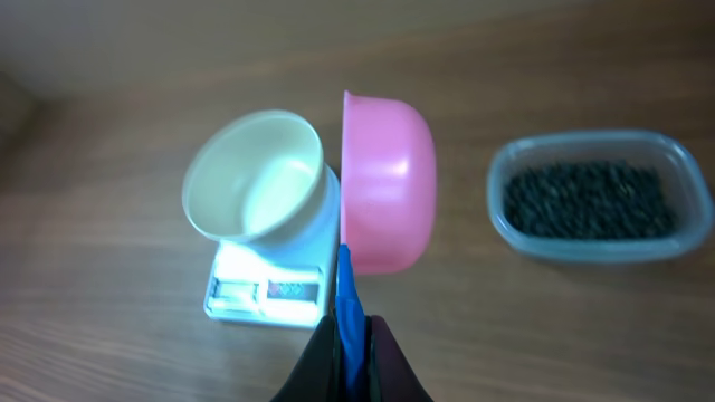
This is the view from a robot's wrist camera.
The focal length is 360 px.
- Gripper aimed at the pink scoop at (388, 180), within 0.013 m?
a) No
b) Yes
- a
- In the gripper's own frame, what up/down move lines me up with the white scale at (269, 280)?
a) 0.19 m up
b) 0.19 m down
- b
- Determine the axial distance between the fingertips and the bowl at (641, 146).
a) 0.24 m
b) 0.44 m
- a
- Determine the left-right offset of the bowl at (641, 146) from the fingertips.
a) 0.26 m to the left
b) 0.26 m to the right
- b
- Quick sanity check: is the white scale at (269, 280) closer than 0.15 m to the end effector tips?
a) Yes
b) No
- b
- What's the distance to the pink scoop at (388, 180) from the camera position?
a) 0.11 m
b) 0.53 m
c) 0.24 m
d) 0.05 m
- a
